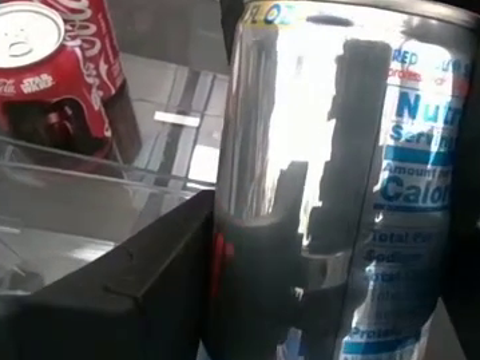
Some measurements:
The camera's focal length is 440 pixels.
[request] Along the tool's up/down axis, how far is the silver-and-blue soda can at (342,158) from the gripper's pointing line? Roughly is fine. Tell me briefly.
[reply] Shift 0.03 m up to line up.
